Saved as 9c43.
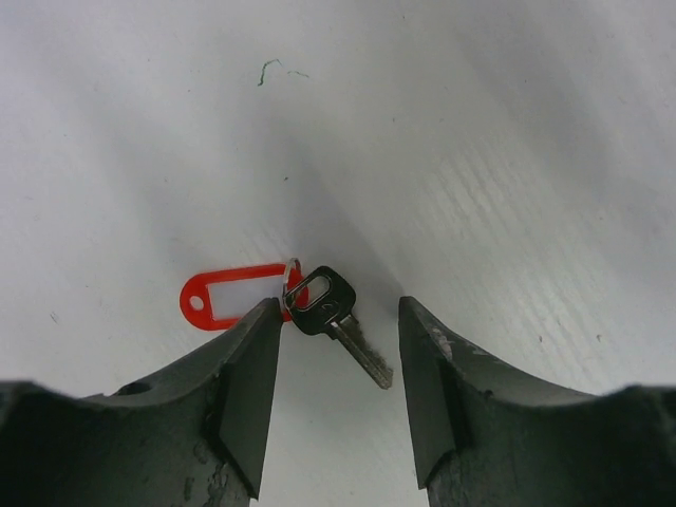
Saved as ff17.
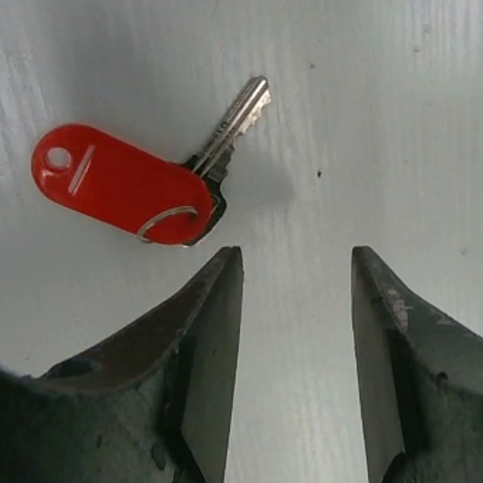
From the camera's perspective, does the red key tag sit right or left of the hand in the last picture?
left
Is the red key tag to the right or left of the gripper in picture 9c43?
left
